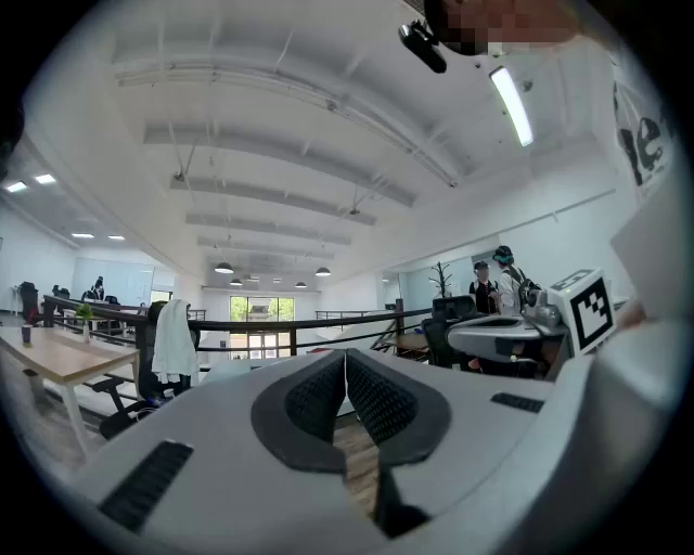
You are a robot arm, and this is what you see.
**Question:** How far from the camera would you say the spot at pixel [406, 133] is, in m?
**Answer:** 1.886 meters.

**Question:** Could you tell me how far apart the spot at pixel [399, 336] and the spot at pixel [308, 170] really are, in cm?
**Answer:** 347.2 centimeters.

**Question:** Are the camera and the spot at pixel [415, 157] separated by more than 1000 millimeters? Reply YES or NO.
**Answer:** YES.

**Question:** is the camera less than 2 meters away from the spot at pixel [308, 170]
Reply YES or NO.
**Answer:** NO.

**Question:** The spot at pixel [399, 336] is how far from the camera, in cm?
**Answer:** 203.4 centimeters.

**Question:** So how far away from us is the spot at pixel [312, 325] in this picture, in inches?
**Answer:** 60.9 inches.

